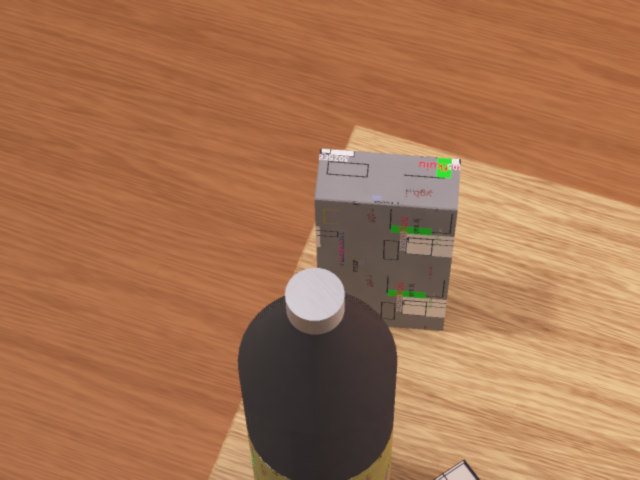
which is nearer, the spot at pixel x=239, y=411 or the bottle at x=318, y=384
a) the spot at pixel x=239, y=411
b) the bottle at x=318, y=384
b
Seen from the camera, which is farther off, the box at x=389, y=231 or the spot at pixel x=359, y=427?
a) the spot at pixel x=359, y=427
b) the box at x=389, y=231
b
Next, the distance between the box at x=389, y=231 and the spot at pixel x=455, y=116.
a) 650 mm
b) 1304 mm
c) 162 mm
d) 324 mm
b
